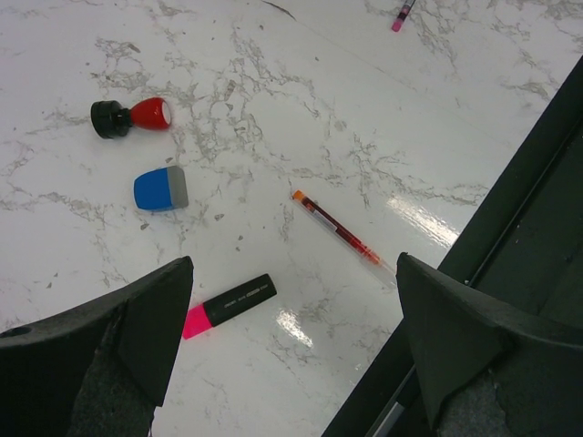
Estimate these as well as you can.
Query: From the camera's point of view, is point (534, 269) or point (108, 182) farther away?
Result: point (108, 182)
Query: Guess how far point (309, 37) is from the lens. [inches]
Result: 16.2
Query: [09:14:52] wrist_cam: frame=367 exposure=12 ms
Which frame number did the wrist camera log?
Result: frame 367
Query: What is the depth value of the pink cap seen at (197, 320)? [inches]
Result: 14.1
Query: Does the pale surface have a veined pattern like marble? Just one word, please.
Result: yes
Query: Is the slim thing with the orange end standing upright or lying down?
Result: lying down
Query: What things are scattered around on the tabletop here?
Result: two pens, a pink-and-black marker, a blue-and-grey block, a red-and-black knobbed object
